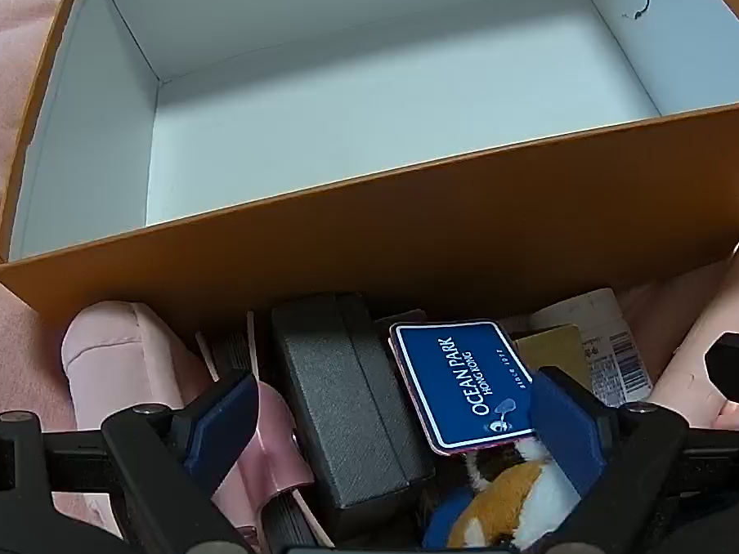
<question>Along the viewing direction, how far away is the black case?</question>
<answer>18cm.</answer>
<question>Planning a pinch grasp: is the black case narrower than the 7cm finger gap? Return a boolean.</question>
<answer>True</answer>
<question>What's the distance from my viewpoint to the open orange box?</question>
<answer>18cm.</answer>
